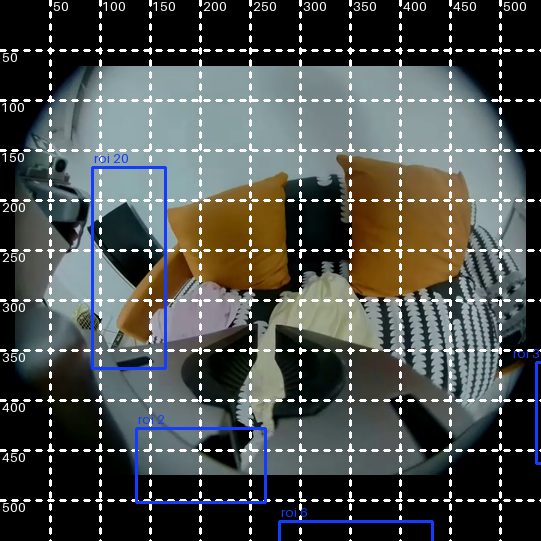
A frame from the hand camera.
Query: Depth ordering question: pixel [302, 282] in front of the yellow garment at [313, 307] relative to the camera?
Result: no
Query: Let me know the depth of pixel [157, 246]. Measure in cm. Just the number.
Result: 90.9
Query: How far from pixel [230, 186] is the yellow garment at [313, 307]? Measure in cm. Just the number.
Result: 54.4
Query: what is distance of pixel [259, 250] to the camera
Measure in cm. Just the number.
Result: 34.0
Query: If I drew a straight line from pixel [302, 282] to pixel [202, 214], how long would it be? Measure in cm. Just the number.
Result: 39.9
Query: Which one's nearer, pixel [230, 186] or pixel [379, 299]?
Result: pixel [379, 299]
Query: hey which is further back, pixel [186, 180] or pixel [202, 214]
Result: pixel [186, 180]
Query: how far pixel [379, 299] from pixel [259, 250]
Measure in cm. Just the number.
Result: 37.5
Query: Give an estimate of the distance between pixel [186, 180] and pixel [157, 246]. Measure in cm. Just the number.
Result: 83.7
